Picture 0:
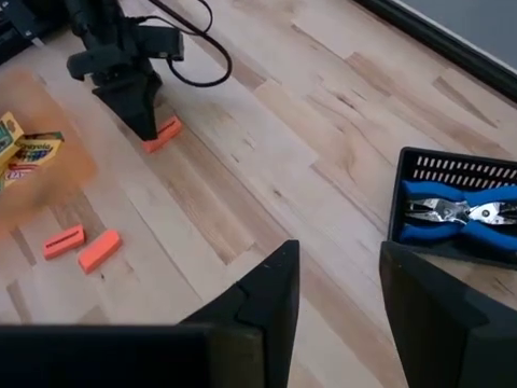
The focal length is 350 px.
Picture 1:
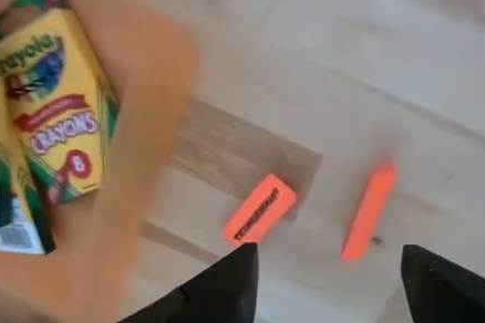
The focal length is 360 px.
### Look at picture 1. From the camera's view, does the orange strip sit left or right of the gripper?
right

